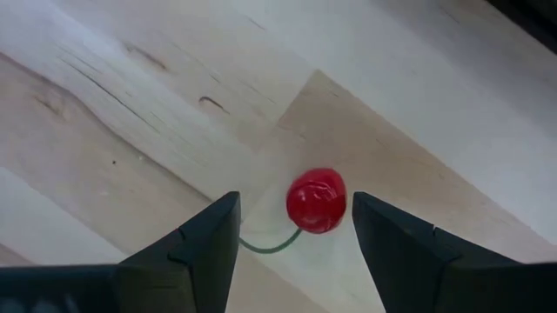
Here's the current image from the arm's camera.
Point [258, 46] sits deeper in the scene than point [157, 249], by 5.2 cm.
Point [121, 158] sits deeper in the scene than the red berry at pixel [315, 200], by 2.7 cm.
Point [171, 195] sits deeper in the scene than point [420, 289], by 6.9 cm.
